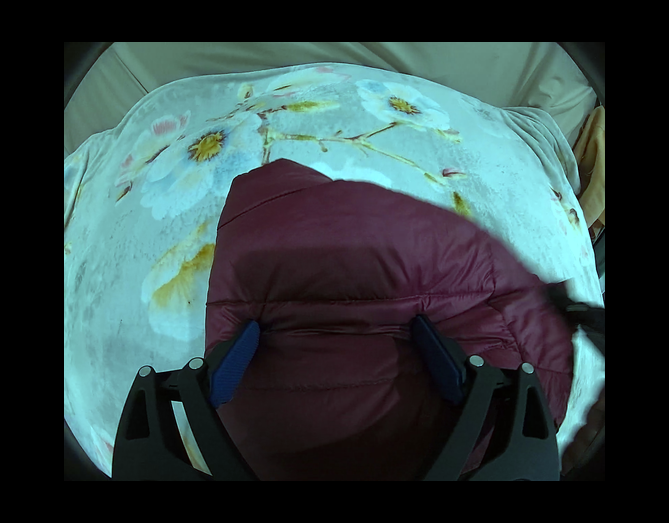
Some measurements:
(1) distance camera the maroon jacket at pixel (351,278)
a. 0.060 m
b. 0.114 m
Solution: b
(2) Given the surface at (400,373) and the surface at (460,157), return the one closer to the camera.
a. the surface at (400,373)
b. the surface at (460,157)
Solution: a
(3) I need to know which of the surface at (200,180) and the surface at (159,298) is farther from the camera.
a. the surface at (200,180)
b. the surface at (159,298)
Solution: a
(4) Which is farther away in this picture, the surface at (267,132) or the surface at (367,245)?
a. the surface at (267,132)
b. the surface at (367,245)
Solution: a
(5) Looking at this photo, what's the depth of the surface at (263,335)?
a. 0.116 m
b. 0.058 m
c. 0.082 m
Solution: a
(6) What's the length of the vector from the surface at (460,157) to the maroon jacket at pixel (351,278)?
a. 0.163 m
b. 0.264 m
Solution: b
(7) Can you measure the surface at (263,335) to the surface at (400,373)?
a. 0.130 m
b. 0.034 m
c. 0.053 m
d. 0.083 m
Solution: d
